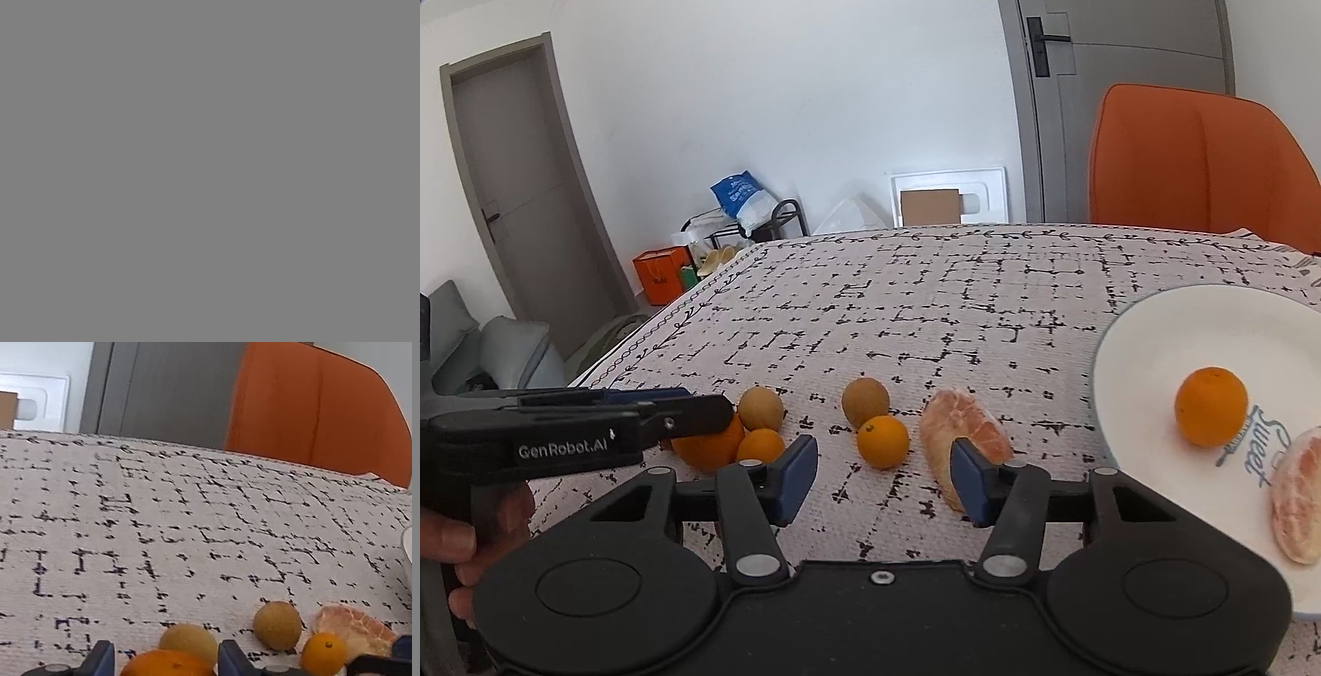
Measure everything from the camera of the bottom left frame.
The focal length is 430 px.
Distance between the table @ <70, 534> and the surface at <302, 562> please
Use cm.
16.5 cm or so.
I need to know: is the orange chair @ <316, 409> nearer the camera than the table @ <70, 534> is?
No
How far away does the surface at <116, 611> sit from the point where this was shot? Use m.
It's about 0.211 m away.
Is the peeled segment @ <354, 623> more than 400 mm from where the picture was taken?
No
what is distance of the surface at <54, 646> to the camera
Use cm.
Its depth is about 17.8 cm.
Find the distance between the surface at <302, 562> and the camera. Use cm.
Somewhere near 30.8 cm.
